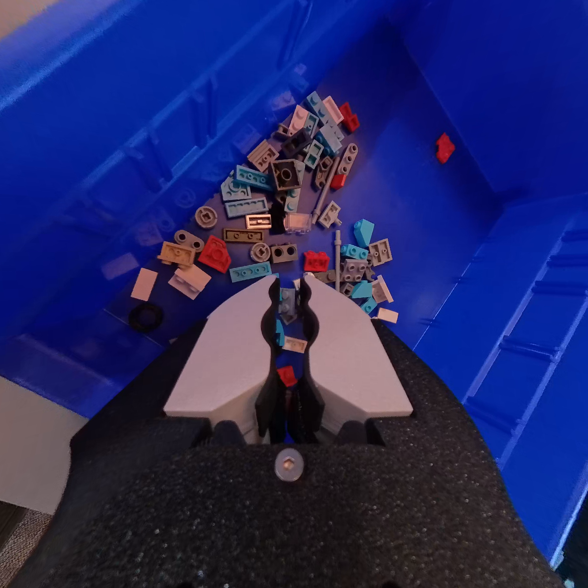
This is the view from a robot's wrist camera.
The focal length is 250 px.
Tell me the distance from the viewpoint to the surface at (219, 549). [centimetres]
Roughly 4.0 centimetres.

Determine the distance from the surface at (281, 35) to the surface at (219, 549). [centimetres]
Approximately 13.4 centimetres.

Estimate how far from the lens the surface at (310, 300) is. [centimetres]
Estimated at 10.5 centimetres.

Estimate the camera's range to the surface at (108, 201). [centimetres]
The camera is 7.0 centimetres from the surface at (108, 201).

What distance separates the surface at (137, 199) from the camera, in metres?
Depth: 0.081 metres.

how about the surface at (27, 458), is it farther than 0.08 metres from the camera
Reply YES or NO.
YES

